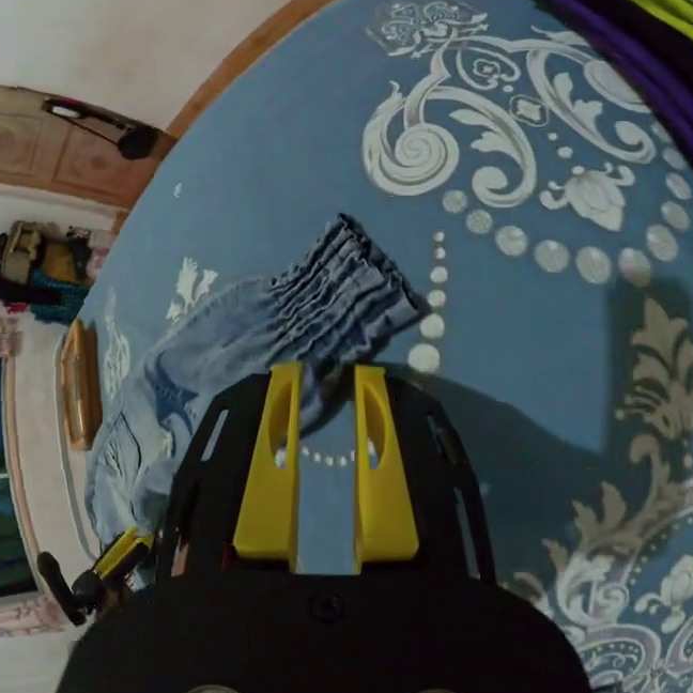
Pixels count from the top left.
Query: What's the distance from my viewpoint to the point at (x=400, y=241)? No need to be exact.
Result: around 21 centimeters
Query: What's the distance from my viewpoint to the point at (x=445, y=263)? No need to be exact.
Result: around 19 centimeters
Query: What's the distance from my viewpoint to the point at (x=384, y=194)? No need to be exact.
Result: around 22 centimeters
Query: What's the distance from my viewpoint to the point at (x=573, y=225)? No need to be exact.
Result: around 15 centimeters
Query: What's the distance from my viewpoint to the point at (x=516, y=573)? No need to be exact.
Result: around 14 centimeters
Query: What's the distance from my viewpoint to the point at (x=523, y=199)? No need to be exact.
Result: around 16 centimeters
